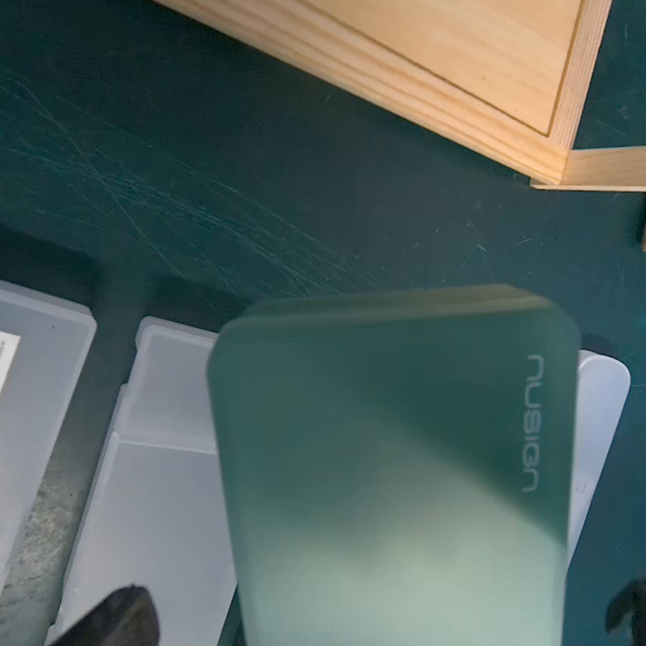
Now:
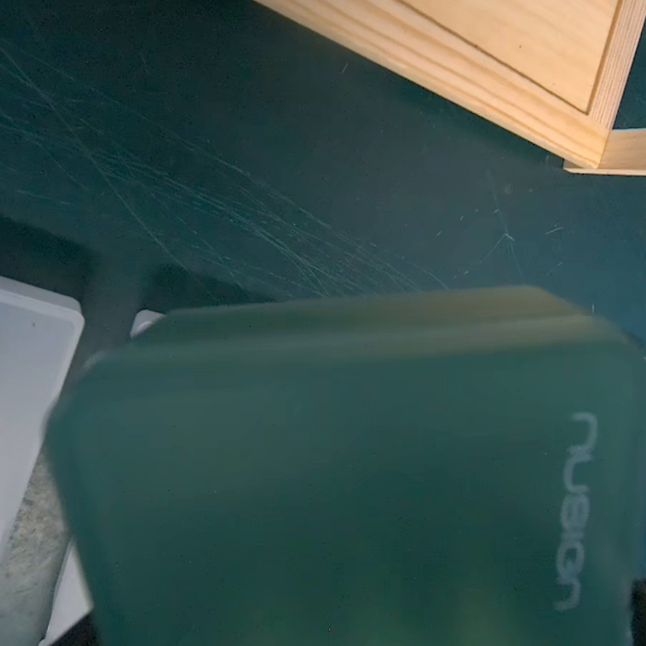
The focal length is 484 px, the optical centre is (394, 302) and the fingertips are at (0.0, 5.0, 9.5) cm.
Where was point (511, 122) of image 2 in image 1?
[478, 144]
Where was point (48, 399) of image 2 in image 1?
[66, 393]
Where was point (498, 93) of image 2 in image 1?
[466, 120]
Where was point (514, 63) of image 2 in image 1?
[479, 93]
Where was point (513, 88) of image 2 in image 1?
[479, 114]
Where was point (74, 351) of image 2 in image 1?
[88, 351]
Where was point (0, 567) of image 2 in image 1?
[15, 553]
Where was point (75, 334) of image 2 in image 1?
[89, 336]
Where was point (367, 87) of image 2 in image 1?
[347, 115]
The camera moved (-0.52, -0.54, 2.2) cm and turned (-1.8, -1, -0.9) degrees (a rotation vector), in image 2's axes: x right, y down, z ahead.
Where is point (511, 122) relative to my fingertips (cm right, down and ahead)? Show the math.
Same point in image 1: (478, 144)
Lens distortion: small
With the camera's turn undone = (478, 144) rotated by (1.8, 1, 0.9) degrees = (490, 128)
Shift in x = 490 - 511 = -21 px
Pixels from centre = 490 - 394 = 96 px
Depth = (focal length × move right - pixels from centre × move ahead) / shift = (484 × (-0.52) - 96 × 2.2) / (-21) = (-251.68 - 211.2) / (-21) = -462.88 / (-21) = 22.0 cm
Right of the camera ≈ 5.4 cm
Down from the camera ≈ -7.7 cm
Offset = (right, down, depth) - fingertips = (5.4, -7.7, 22.0) - (0.0, 5.0, 9.5) = (5.4, -12.7, 12.5) cm
Between the fingers? no
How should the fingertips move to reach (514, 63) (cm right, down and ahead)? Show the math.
Same point in image 1: (479, 93)
Lens distortion: small
With the camera's turn undone = (479, 93) rotated by (1.8, 1, 0.9) degrees = (492, 75)
Shift in x = 492 - 514 = -22 px
Pixels from centre = 492 - 394 = 98 px
Depth = (focal length × move right - pixels from centre × move ahead) / shift = (484 × (-0.52) - 98 × 2.2) / (-22) = (-251.68 - 215.6) / (-22) = -467.28 / (-22) = 21.2 cm
Right of the camera ≈ 5.3 cm
Down from the camera ≈ -9.9 cm
Offset = (right, down, depth) - fingertips = (5.3, -9.9, 21.2) - (0.0, 5.0, 9.5) = (5.3, -14.9, 11.7) cm
Between the fingers? no
